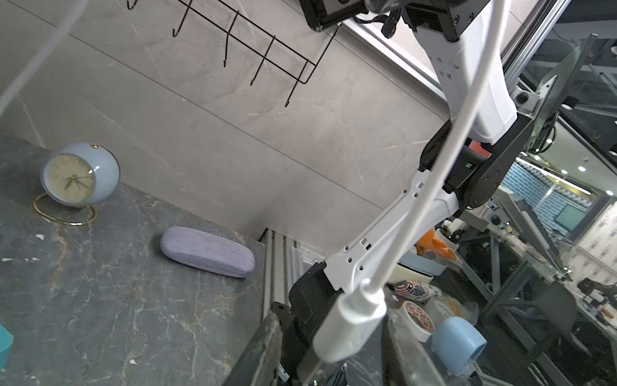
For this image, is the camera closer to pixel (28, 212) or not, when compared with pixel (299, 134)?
yes
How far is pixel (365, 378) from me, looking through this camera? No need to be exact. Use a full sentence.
The scene depth at pixel (365, 378) is 521 mm.
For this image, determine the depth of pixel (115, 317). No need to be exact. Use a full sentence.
Relative to the camera, pixel (115, 317) sits at a depth of 393 mm.
